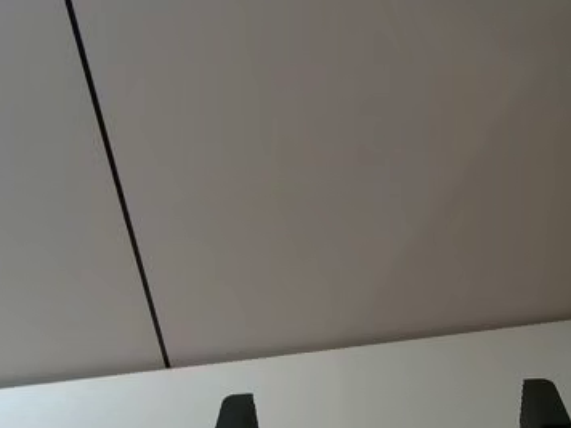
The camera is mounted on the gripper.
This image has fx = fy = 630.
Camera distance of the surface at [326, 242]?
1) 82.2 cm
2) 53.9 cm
2
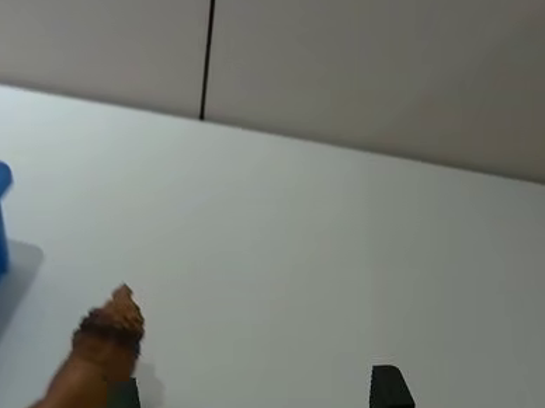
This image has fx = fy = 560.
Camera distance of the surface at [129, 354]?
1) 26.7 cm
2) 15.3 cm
1
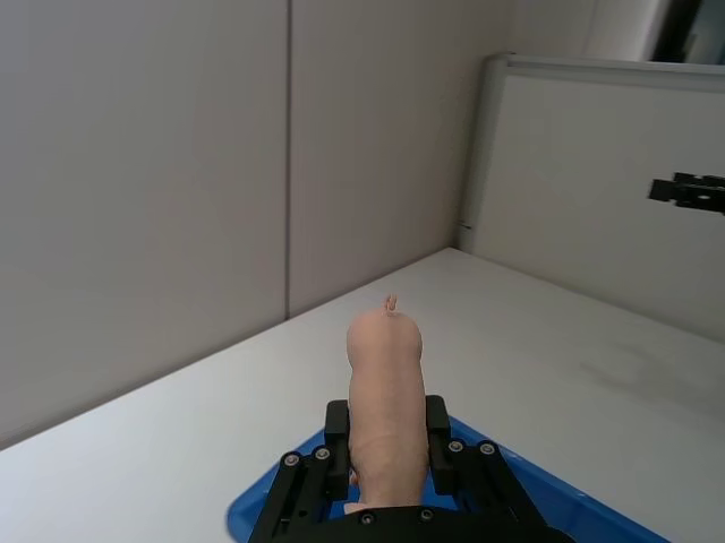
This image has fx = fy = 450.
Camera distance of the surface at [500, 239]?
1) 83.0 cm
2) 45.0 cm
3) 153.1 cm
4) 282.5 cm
1
